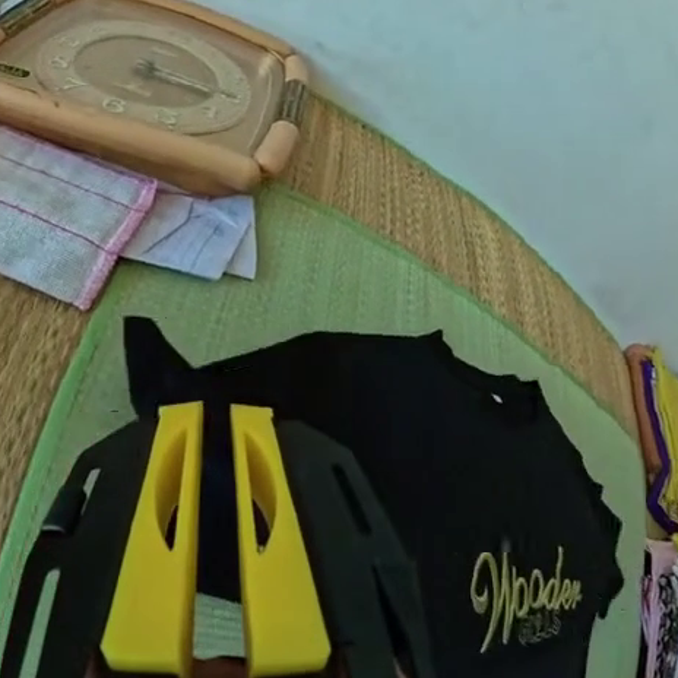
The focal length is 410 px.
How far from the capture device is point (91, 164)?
0.365 metres

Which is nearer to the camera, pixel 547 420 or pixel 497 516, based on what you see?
pixel 497 516

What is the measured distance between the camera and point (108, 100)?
0.395 meters

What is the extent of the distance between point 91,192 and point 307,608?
418 millimetres

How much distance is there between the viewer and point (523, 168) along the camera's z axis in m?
0.790

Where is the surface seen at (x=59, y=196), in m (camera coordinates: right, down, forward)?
(-0.251, -0.150, 0.325)

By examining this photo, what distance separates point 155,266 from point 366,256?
0.282m

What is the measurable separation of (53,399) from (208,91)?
1.469 ft

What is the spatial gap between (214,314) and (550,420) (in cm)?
58.6

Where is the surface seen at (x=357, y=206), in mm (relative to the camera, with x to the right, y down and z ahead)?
(32, -190, 599)

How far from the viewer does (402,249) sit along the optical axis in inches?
24.23

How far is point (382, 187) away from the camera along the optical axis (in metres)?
0.664

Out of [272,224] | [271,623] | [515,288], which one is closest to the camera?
[271,623]

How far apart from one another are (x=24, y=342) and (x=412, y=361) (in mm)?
420

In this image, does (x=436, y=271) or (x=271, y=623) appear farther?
(x=436, y=271)

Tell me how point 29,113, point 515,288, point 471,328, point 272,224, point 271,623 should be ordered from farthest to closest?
point 515,288
point 471,328
point 272,224
point 29,113
point 271,623

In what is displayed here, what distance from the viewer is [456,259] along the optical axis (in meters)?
0.701

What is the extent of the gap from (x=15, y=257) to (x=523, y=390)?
69.1 centimetres

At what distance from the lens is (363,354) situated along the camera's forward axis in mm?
470

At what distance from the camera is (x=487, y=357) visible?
25.02 inches

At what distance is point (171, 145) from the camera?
0.366 metres

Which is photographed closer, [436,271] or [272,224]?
[272,224]

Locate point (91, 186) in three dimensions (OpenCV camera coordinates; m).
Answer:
(-0.232, -0.165, 0.352)
